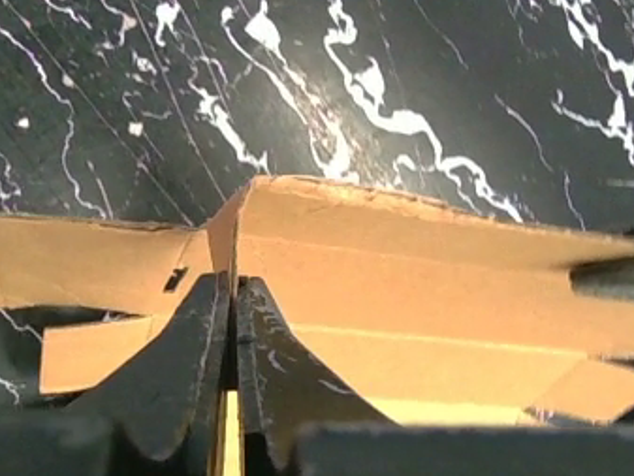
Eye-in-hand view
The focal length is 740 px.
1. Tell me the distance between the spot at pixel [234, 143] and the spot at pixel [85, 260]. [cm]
14.0 cm
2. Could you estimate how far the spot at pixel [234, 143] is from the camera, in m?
0.342 m
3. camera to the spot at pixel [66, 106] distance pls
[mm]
309 mm
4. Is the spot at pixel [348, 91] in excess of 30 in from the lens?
no
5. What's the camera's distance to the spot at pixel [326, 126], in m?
0.362 m
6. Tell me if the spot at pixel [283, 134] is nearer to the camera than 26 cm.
no
